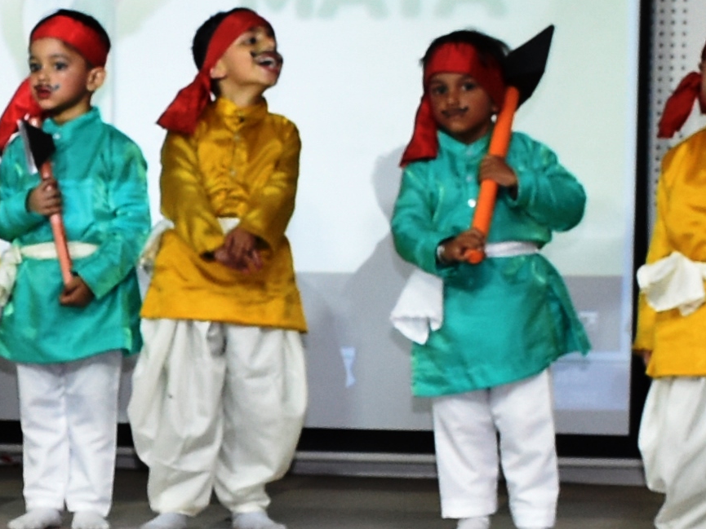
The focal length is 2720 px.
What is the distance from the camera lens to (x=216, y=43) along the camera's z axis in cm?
701

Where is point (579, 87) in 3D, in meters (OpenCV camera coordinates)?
(0.64, -0.52, 8.24)

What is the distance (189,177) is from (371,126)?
1.32m

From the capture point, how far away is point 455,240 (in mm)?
6782

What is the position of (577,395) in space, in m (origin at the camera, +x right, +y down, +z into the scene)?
(0.64, 0.38, 8.34)

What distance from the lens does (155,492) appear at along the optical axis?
708cm

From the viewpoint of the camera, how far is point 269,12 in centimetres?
824

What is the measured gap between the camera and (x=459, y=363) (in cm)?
683

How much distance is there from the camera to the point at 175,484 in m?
7.06

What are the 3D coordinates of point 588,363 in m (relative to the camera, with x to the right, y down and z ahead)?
(0.67, 0.29, 8.35)

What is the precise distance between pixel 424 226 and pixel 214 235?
0.53 metres

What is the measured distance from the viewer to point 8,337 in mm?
7113

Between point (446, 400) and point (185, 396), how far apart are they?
66 cm

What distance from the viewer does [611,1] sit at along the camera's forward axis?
821 centimetres

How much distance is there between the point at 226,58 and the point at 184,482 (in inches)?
42.9

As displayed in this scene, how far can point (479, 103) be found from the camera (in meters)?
6.92
